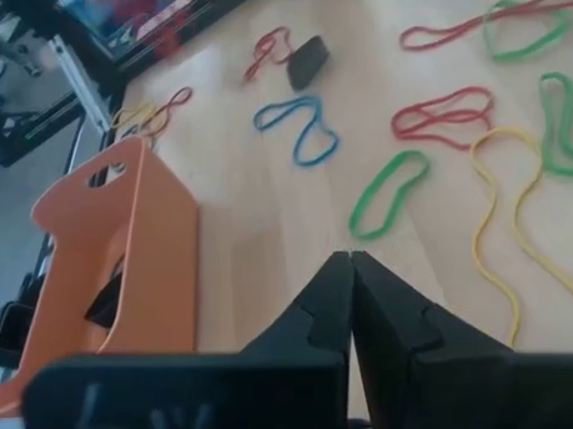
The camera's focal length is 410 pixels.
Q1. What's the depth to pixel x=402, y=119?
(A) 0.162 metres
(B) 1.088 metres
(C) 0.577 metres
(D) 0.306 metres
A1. D

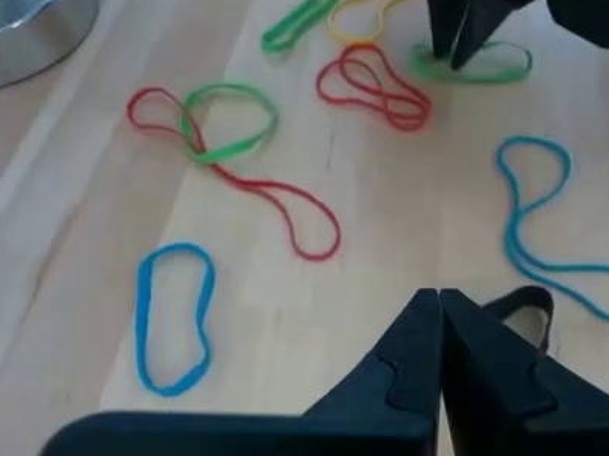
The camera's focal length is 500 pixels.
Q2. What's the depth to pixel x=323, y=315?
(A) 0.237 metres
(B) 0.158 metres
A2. A

